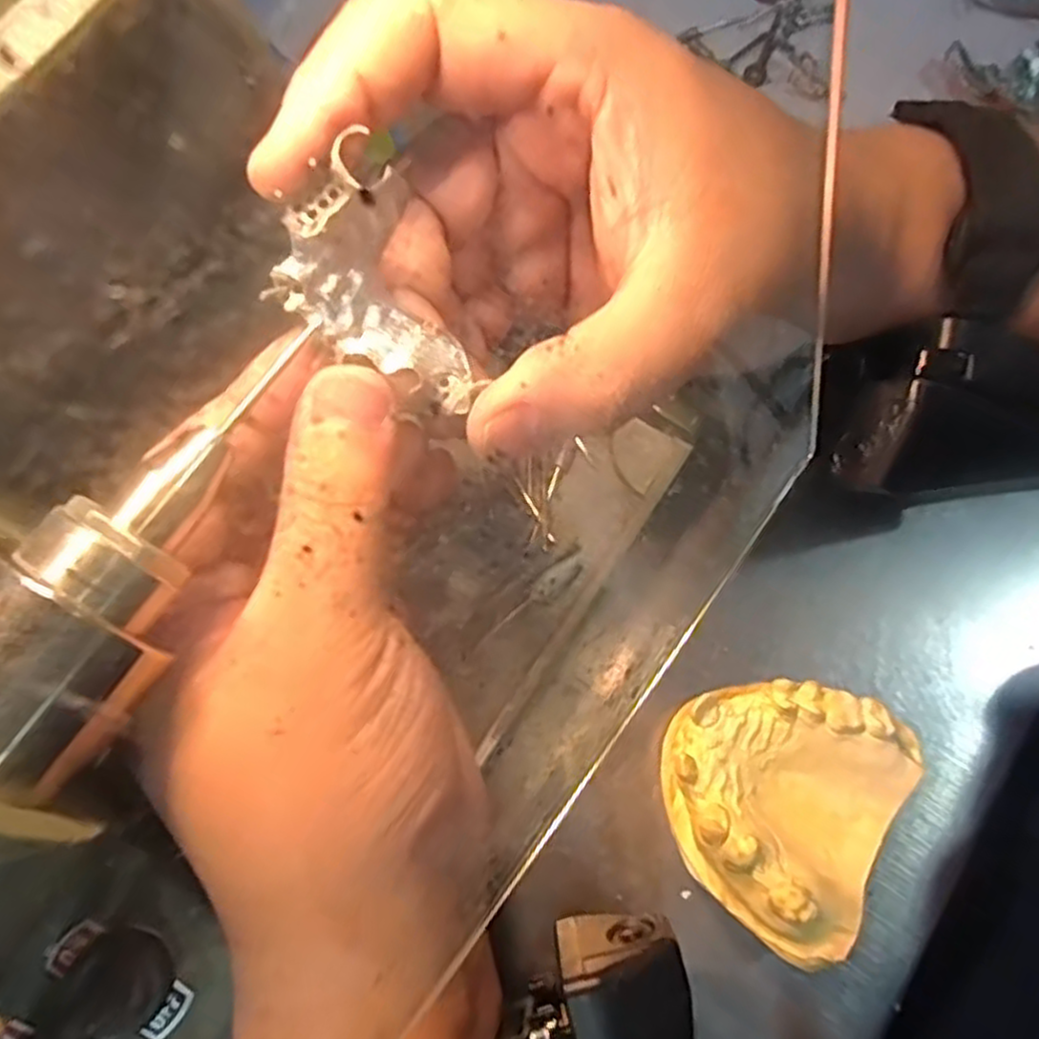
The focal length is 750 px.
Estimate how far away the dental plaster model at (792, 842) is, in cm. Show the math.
Edge pixels: (804, 681), (804, 971)
Actual size ≈ 8.4 cm
Apparent size = 971 − 681 = 290 px
Distance = focal length × actual size / apparent size = 750 × 8.4 / 290 = 21.7 cm
